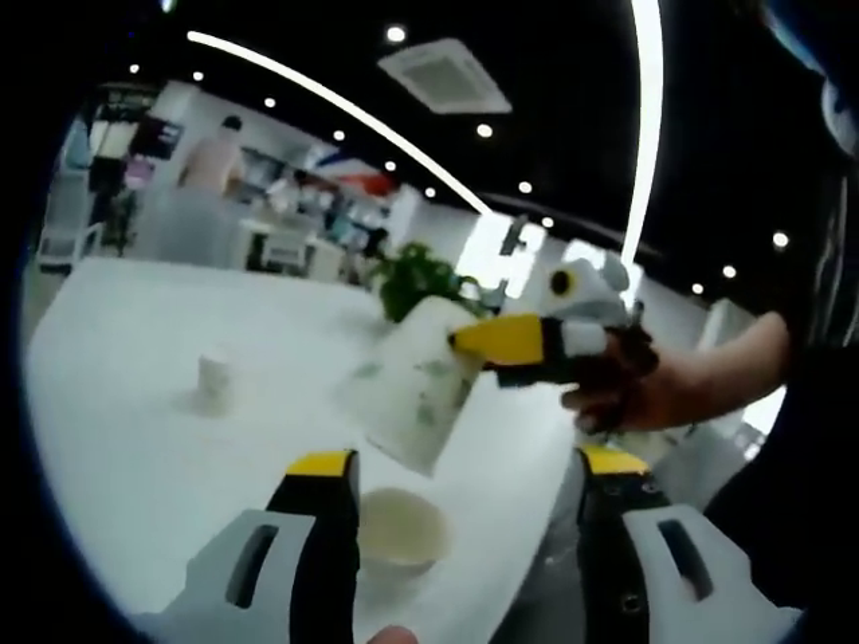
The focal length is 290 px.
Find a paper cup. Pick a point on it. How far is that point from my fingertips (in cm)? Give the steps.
Where the fingertips would meet: pixel (453, 440), depth: about 12.4 cm
Paper cup: pixel (407, 395), depth: about 12.7 cm
Ahead = object depth - fingertip depth = 12.7 - 12.4 = 0.3 cm
Right of the fingertips: about -2.1 cm
Down from the fingertips: about -2.1 cm
Straight-line distance = sqrt(ahead^2 + right^2 + down^2) = sqrt(0.3^2 + (-2.1)^2 + (-2.1)^2) = 3.0 cm
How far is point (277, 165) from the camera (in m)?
3.499
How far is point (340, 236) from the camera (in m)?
3.548
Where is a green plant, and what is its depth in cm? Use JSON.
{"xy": [412, 275], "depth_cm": 76.0}
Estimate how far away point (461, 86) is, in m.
1.702
